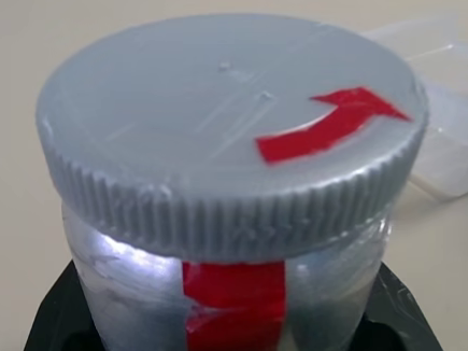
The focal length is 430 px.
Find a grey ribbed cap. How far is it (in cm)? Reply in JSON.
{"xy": [162, 120], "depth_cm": 5.8}
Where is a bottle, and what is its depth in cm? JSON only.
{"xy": [231, 154], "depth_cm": 5.2}
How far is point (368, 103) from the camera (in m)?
0.059
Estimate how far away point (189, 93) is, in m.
0.062
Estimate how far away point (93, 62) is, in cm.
7.0
